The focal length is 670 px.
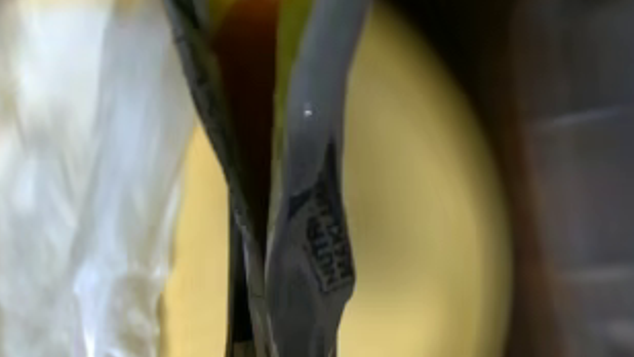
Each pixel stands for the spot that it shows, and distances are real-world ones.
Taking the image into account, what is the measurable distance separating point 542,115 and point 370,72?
0.05 m

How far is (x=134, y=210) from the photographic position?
0.664 ft

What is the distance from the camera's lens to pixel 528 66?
19.5cm

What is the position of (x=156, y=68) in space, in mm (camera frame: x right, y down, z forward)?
(-46, -31, 189)

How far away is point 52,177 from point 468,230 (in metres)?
0.13

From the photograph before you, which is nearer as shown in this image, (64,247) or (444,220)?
(444,220)

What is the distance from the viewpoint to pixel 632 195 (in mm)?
191

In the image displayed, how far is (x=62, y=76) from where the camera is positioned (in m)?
0.20

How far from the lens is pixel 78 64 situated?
204 mm

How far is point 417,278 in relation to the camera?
191mm

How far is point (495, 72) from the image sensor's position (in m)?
0.20

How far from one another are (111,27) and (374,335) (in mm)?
121

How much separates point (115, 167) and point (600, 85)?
0.468ft

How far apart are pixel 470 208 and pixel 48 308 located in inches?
5.23

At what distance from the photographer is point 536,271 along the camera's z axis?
19.5cm

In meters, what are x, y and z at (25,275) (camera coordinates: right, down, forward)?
(-0.093, 0.031, 0.206)

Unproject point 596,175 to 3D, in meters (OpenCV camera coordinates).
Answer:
(0.079, -0.001, 0.192)

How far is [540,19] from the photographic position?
0.20m

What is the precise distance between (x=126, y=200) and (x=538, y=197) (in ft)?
0.40
